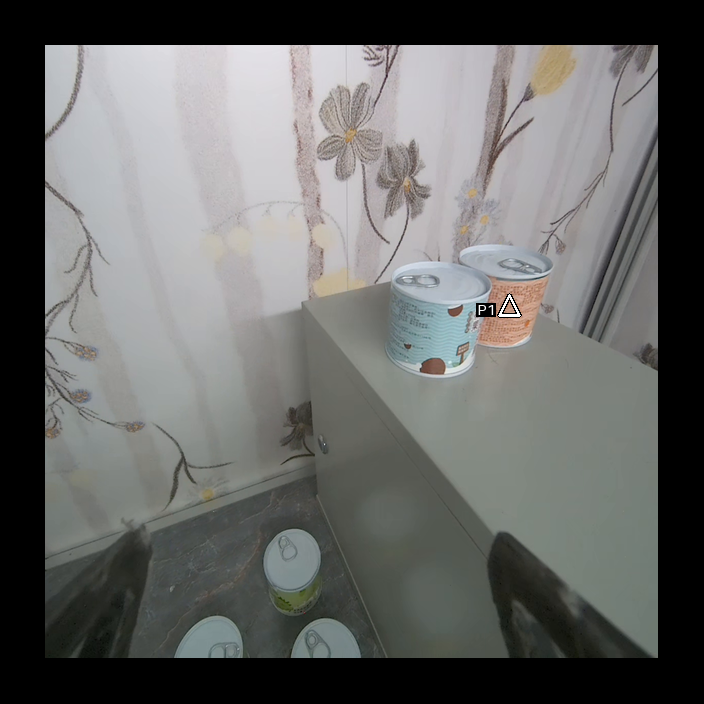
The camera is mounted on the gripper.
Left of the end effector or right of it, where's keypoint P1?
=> right
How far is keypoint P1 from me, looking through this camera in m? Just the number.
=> 0.282
